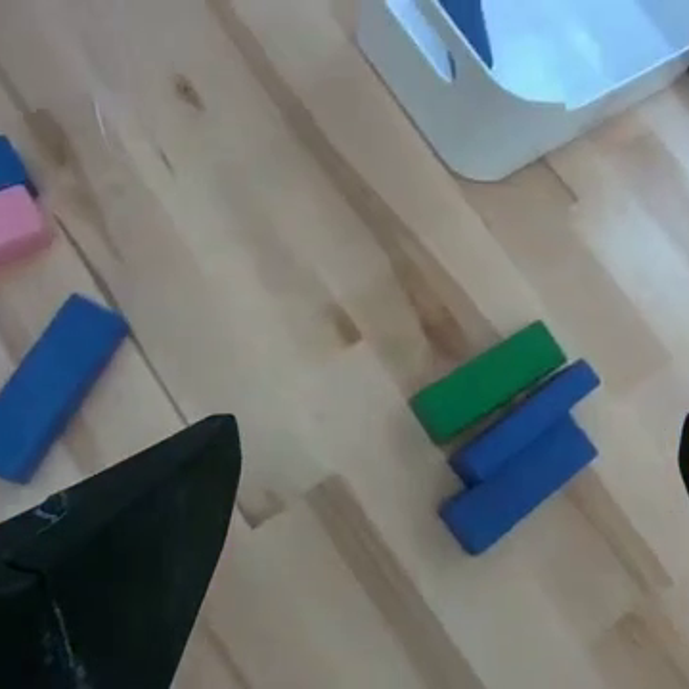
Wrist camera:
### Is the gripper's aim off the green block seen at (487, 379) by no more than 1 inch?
no

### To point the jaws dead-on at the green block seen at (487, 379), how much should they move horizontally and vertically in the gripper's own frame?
right by 22 millimeters and down by 61 millimeters

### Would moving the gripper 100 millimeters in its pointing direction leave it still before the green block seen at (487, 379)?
yes

